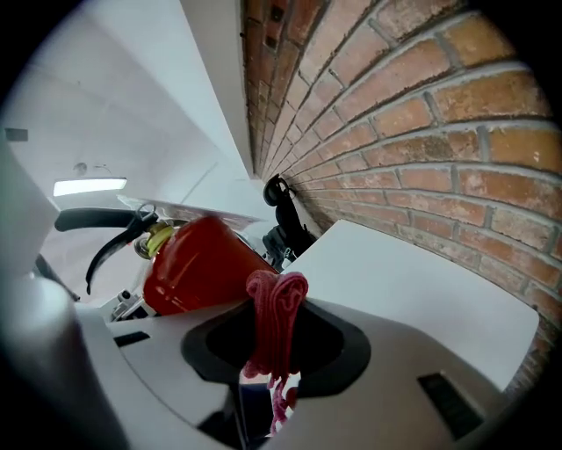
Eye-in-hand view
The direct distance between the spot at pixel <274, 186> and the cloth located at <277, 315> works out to 86.0 cm.
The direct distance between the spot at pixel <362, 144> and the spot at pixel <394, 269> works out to 33.7 cm.
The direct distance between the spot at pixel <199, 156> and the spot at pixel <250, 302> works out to 294.8 cm.
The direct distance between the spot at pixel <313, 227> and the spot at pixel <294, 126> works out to 120.4 cm.
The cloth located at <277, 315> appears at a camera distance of 8.5 cm.
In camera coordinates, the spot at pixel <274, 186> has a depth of 86.3 cm.
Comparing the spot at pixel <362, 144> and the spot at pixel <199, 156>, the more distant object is the spot at pixel <199, 156>.
